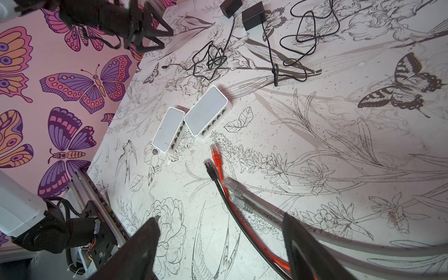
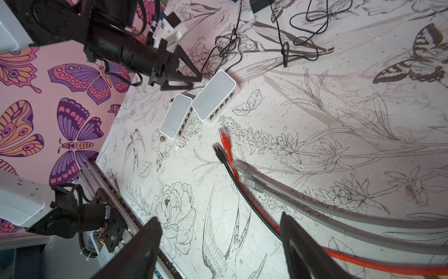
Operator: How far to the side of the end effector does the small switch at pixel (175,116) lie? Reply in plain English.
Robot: Close to 10.3 cm to the left.
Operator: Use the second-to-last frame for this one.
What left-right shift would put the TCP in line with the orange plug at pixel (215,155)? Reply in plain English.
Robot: Should be 0.5 cm to the left.
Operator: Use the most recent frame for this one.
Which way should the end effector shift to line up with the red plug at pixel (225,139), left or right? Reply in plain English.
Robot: Right, that's it.
